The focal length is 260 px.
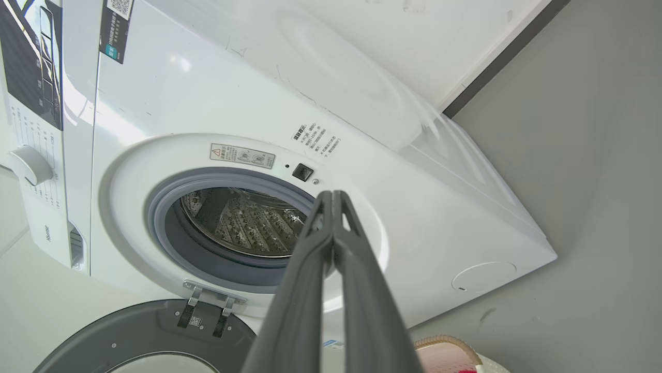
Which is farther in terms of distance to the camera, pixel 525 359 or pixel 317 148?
pixel 525 359

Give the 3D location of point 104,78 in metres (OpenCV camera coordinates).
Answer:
(-0.233, -0.108, 0.253)

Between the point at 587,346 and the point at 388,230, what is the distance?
353 millimetres

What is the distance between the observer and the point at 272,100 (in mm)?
261

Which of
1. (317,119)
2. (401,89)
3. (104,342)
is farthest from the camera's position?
(401,89)

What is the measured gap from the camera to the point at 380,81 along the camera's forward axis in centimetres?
55.9

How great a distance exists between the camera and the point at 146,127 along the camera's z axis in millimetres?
287

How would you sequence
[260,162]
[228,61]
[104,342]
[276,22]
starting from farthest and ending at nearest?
[104,342]
[276,22]
[260,162]
[228,61]

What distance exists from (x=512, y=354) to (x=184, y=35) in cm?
67.5

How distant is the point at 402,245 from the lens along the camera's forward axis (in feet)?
1.33

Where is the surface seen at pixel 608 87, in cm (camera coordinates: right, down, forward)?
(56.9, -19.4, 48.4)

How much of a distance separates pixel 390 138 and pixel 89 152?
0.39 m

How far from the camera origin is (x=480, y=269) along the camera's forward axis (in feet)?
1.47

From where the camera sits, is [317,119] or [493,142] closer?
[317,119]

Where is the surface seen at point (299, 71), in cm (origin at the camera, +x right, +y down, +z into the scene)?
(-3.5, -13.1, 29.8)

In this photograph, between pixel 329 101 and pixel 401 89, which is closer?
pixel 329 101

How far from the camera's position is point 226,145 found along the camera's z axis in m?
0.32

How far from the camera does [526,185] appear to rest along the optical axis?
1.835 feet

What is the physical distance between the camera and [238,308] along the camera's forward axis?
0.59 meters

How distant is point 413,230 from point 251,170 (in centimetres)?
25.2

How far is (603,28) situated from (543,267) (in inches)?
22.14

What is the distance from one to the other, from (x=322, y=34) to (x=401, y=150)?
1.206ft

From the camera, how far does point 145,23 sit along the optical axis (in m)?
0.22
